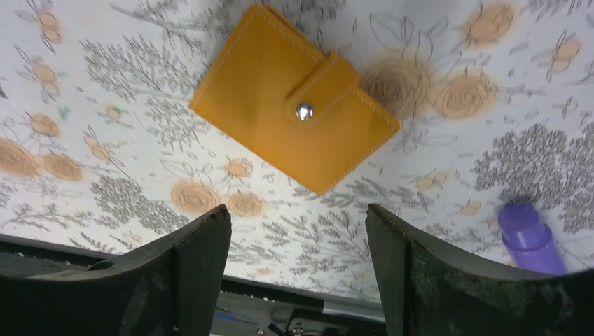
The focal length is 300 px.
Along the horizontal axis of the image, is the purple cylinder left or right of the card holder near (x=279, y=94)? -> right
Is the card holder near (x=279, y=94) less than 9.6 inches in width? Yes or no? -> yes
